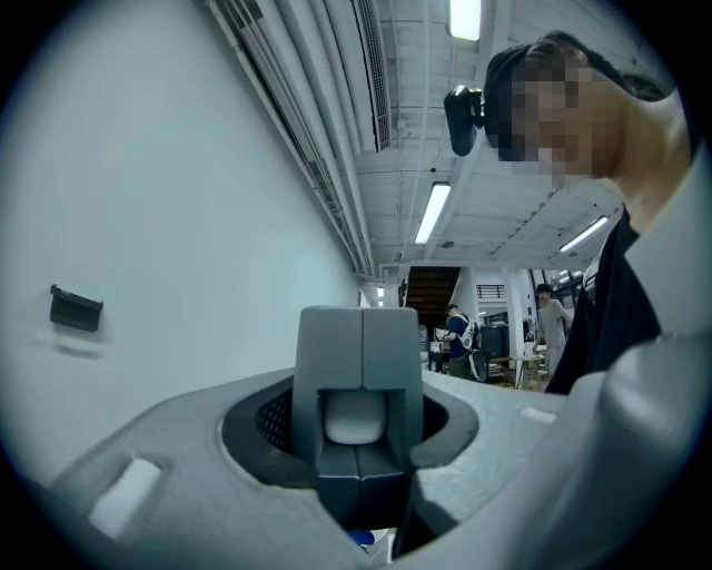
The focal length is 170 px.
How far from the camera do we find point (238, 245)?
0.862 metres

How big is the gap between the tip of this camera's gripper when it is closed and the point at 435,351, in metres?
3.813

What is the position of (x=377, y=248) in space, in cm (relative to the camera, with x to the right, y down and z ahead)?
(59.5, -73.2, 359.0)

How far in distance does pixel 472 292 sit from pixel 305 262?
360.6 cm

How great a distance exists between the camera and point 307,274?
1.738 meters

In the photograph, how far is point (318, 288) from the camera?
201.5cm

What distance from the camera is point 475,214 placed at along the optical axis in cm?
216.7

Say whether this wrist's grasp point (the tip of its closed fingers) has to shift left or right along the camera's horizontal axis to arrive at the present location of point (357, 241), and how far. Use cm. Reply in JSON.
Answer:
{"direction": "right", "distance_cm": 10.6}

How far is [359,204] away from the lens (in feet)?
6.044

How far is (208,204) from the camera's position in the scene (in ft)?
2.082

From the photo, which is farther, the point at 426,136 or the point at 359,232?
the point at 359,232

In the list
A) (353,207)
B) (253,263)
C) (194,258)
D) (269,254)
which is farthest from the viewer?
(353,207)

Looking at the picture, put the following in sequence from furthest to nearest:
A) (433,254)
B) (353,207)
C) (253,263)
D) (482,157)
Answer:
(433,254), (353,207), (482,157), (253,263)

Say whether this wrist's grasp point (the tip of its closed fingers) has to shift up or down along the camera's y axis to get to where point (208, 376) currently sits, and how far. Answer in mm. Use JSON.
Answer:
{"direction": "down", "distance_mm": 410}

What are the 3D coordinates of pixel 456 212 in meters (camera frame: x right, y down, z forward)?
(1.623, -1.074, 2.208)

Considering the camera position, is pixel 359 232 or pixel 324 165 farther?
pixel 359 232

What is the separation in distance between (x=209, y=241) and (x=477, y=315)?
4331mm

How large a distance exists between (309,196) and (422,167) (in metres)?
1.319

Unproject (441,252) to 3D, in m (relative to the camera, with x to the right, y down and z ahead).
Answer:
(1.983, -0.661, 3.384)

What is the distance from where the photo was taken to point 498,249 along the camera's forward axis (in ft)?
9.833

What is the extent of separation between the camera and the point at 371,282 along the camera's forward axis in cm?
438.8

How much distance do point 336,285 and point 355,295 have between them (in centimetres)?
150.9

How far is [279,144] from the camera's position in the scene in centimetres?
111.1

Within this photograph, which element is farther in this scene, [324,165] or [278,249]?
[324,165]

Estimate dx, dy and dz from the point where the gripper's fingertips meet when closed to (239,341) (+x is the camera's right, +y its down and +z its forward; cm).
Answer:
(-65.1, 29.0, 73.7)

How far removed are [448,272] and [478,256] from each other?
800mm

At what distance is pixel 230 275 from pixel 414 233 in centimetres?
289.4
